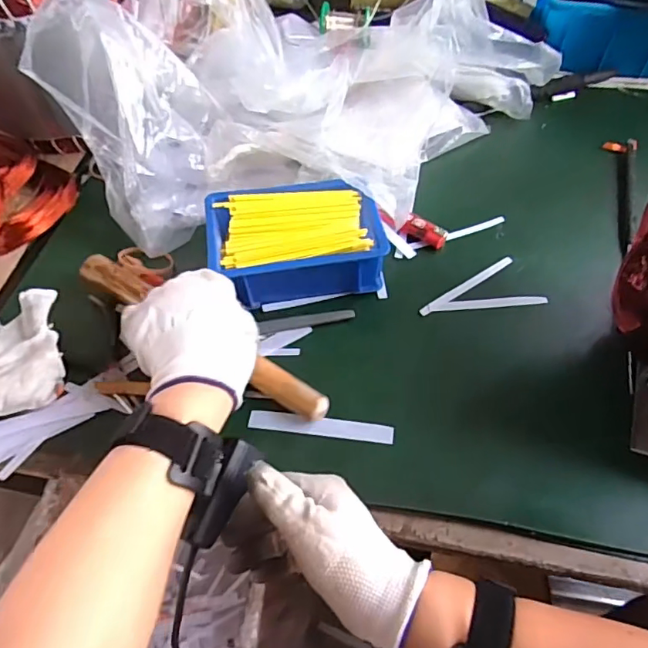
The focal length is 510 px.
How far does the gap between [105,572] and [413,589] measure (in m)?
0.151

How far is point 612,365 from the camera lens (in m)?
0.407

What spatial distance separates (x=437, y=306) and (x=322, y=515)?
22.9 cm

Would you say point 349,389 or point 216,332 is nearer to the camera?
point 216,332

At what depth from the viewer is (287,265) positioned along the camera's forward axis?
0.418 m

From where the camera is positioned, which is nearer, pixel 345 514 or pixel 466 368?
pixel 345 514

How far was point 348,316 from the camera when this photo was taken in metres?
0.443

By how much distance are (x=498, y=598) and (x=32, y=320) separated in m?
0.389

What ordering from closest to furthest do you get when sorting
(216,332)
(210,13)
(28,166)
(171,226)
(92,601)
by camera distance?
(92,601) < (216,332) < (171,226) < (28,166) < (210,13)

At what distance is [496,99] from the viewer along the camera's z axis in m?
0.594

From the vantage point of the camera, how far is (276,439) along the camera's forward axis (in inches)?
15.25

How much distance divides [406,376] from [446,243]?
0.153m

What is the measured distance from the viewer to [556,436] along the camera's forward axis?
396 millimetres

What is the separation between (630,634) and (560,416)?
0.189 m

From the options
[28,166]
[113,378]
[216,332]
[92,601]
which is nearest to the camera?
[92,601]

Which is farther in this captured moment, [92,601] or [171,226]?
[171,226]

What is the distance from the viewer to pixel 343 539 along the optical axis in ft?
0.909

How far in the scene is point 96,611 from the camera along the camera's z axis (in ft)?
0.755

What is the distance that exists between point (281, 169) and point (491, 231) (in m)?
0.228

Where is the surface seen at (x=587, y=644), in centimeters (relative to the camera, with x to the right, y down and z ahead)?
(13.0, 15.8, 23.2)

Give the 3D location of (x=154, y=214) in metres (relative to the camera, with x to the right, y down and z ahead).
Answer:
(-0.148, -0.097, 0.473)

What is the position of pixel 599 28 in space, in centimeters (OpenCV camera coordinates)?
(34.0, -36.2, 60.0)

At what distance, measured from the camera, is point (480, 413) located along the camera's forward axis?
0.405 m
